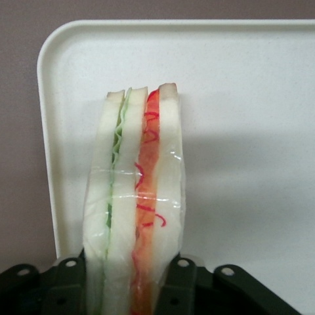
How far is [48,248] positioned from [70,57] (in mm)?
154

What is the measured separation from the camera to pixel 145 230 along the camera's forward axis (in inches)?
4.76

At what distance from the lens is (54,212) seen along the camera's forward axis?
192mm

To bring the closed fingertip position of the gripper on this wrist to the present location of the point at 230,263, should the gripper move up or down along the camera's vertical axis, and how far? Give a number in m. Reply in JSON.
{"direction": "down", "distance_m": 0.037}

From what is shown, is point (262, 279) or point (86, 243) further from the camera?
point (262, 279)

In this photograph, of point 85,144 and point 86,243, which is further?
point 85,144

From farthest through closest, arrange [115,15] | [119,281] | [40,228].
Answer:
1. [40,228]
2. [115,15]
3. [119,281]

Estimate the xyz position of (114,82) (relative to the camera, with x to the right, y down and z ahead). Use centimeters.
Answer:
(-3.1, -5.5, 18.5)

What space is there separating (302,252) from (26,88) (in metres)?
0.264

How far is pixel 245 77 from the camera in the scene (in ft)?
0.631

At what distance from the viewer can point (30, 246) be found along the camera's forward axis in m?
0.209

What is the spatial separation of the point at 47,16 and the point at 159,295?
19.0 centimetres

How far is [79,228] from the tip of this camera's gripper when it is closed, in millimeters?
63

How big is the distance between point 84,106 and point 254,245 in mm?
180

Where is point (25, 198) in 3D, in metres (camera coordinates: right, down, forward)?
(-0.106, 0.033, 0.201)

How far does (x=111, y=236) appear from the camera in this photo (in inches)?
4.75

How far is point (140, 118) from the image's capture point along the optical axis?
0.142m

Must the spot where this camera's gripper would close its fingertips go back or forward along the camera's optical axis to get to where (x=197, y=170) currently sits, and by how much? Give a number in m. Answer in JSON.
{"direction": "forward", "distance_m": 0.039}

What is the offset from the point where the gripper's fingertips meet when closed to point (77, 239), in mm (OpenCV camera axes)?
(-51, 12, 42)

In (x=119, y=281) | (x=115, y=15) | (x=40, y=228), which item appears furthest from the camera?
(x=40, y=228)

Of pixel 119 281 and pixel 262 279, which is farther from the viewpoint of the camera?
pixel 262 279

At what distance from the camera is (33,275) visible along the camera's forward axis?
10.6cm

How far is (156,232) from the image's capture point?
0.397ft

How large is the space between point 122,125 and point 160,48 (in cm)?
7.8

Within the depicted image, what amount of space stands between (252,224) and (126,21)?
0.605 feet

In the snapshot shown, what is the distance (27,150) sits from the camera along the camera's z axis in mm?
195

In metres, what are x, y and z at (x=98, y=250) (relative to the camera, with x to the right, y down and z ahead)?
(-0.028, 0.045, 0.120)
